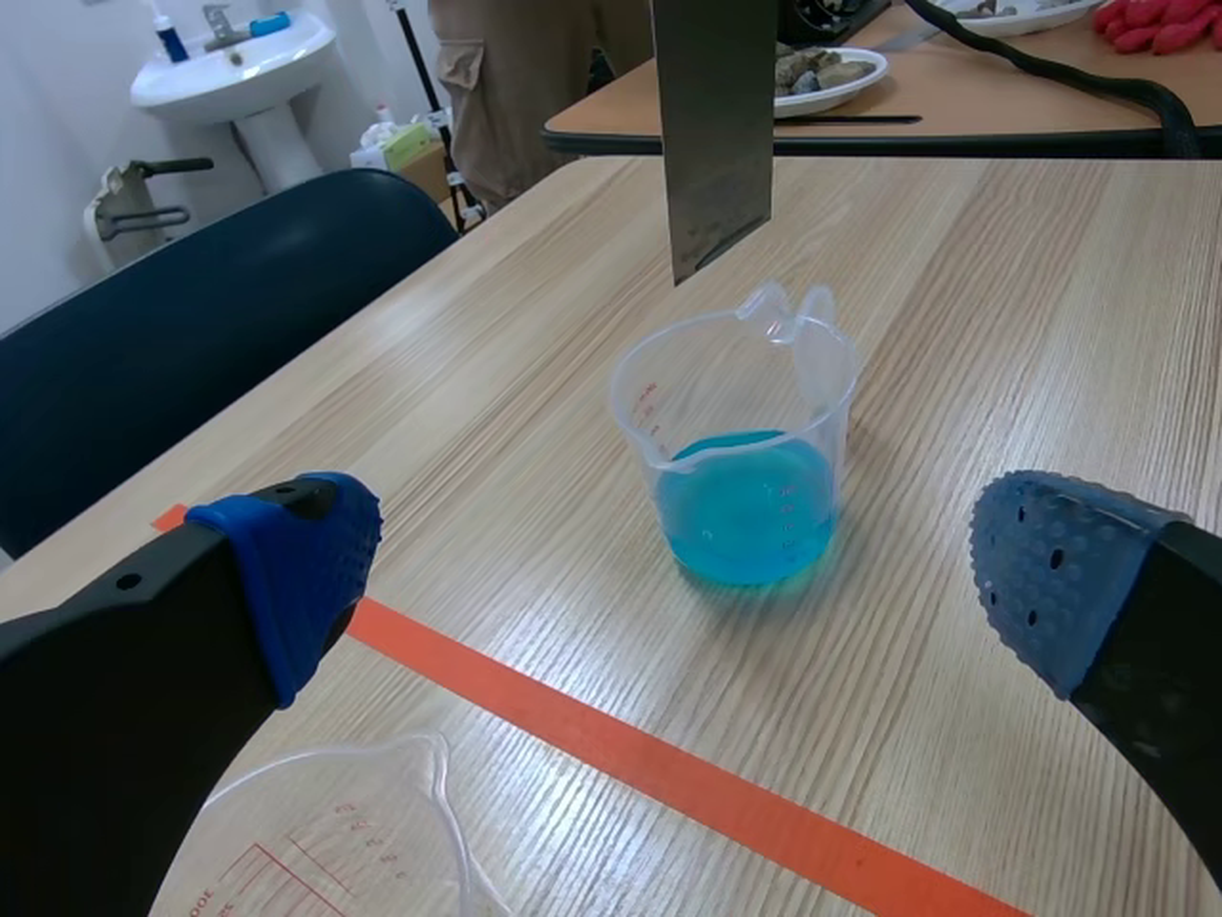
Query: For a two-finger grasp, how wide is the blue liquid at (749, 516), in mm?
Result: Roughly 66 mm
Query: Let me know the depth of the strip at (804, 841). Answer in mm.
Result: Roughly 235 mm
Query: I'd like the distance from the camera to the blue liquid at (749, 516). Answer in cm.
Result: Roughly 27.7 cm
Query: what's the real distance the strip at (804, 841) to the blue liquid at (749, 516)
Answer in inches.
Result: Roughly 4.3 in
